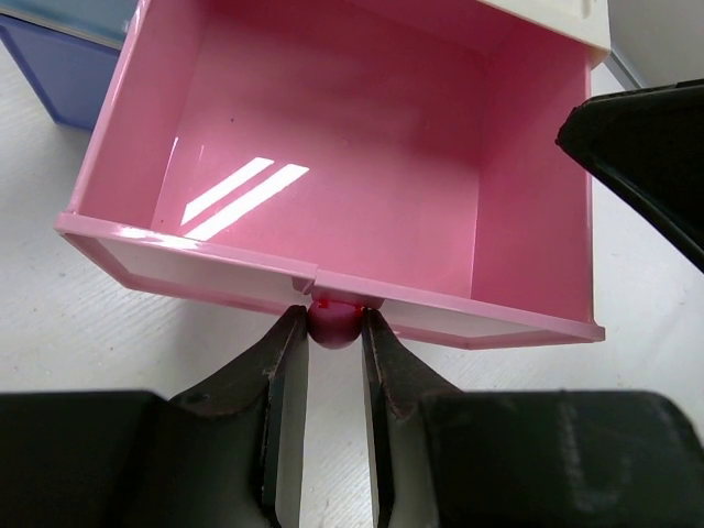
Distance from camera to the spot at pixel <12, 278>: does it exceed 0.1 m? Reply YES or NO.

YES.

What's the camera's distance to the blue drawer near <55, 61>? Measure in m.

0.186 m, roughly.

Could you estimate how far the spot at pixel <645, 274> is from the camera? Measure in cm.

Somewhere near 35.8 cm.

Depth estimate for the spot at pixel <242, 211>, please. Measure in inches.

Approximately 7.0 in.

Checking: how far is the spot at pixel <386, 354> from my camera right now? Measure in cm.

10.0 cm or so.

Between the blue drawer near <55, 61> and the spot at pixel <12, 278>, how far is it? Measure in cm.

The distance is about 11.0 cm.

